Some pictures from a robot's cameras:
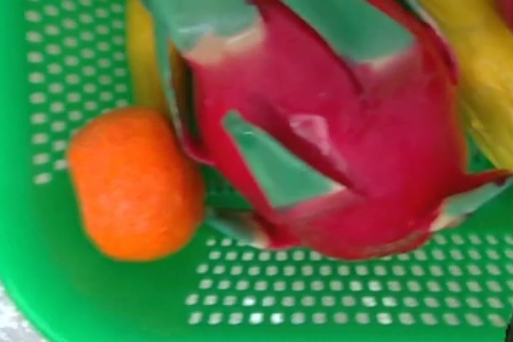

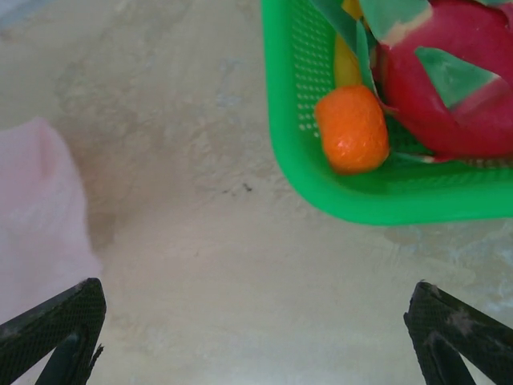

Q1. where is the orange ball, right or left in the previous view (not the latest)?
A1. Left

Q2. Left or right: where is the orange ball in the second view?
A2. Right

